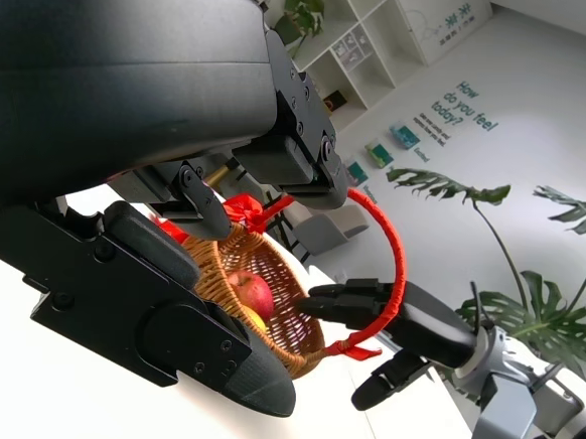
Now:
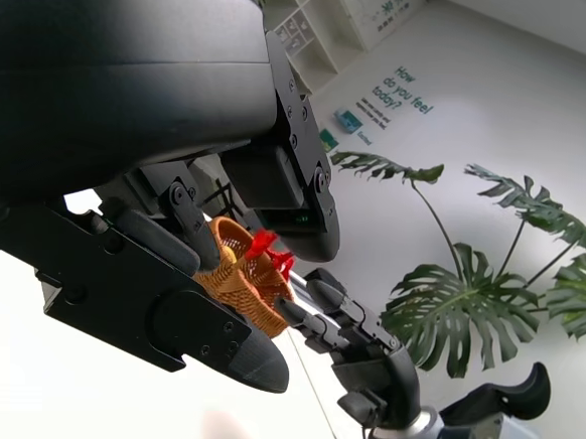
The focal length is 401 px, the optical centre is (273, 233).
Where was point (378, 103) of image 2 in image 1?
[437, 118]
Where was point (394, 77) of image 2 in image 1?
[455, 92]
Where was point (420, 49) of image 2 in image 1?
[485, 64]
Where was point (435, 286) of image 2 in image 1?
[498, 316]
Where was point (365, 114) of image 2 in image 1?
[423, 130]
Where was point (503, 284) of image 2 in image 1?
[580, 320]
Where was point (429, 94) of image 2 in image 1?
[493, 110]
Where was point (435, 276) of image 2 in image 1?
[498, 305]
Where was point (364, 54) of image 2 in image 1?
[424, 69]
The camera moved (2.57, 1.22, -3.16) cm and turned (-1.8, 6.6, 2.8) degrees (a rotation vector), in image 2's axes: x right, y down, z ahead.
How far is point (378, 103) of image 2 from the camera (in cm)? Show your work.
In image 1: (437, 118)
Lens distortion: small
Corrected for the turn = (437, 118) rotated by (1.8, -6.6, -2.8) degrees = (381, 102)
Disparity in x = 381 - 378 = 3 px, too small to triangulate
Estimated depth ≈ 362.2 cm
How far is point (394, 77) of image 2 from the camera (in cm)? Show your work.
In image 1: (455, 92)
Lens distortion: small
Corrected for the turn = (455, 92) rotated by (1.8, -6.6, -2.8) degrees = (397, 77)
Disparity in x = 397 - 394 = 3 px, too small to triangulate
Estimated depth ≈ 364.0 cm
